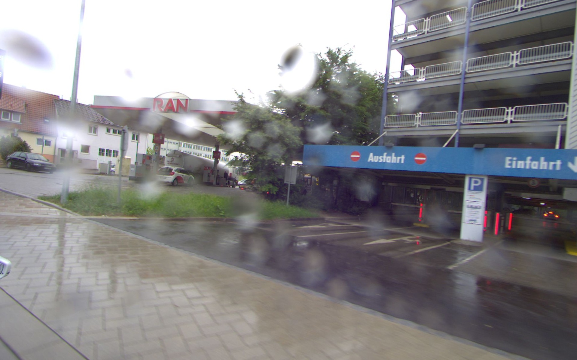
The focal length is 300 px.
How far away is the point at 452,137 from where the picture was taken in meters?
17.0

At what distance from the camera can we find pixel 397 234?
12383 mm

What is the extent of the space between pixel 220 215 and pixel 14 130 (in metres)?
42.2

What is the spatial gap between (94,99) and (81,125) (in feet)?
91.8

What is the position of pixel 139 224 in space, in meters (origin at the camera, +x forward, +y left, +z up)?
(7.88, 3.98, -0.94)

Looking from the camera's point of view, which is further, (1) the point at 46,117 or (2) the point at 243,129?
(1) the point at 46,117

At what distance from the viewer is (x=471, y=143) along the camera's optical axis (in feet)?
65.0

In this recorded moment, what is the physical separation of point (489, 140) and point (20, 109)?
5173cm

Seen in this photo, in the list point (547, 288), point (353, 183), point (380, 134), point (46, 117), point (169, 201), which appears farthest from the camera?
point (46, 117)

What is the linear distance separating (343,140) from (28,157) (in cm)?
2554

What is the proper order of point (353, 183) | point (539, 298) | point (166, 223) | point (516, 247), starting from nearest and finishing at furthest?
point (166, 223)
point (516, 247)
point (539, 298)
point (353, 183)

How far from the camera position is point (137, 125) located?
986 inches

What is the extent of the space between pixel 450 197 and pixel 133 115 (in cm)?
3425

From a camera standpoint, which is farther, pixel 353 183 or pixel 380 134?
pixel 353 183

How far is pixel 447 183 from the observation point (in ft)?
60.2

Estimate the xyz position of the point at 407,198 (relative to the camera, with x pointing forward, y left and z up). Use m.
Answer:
(25.47, -10.13, -0.89)

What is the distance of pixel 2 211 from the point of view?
713cm

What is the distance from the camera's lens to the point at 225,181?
36.9m

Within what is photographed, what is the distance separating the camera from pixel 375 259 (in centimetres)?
2084

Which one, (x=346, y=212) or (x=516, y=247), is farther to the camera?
(x=346, y=212)

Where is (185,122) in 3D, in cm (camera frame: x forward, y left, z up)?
(2268, 796, 481)

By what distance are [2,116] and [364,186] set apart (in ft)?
146

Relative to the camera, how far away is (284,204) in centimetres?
1388
